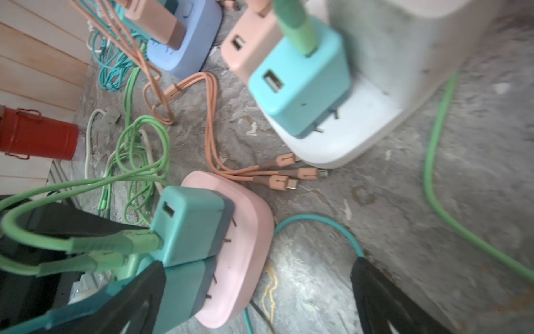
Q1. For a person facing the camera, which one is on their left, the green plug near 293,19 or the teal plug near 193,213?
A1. the green plug

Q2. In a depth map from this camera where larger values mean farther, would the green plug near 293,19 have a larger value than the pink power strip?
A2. no

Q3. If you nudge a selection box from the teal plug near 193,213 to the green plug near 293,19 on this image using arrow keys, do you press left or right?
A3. right

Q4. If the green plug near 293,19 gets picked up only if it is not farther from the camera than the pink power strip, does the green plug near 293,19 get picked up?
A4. yes

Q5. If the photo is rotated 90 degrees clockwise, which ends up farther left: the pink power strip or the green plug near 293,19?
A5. the pink power strip

